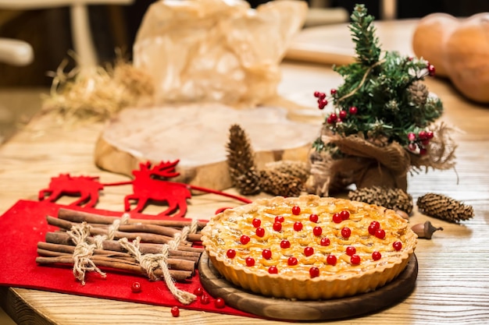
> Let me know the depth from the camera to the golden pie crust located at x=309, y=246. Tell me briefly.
Roughly 4.3 ft.
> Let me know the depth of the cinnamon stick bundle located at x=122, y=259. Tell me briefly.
Roughly 4.4 ft.
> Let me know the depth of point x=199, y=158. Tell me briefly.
Roughly 5.4 ft.
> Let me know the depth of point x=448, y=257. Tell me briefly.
Roughly 4.5 ft.
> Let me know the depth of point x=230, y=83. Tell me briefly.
Roughly 6.5 ft.
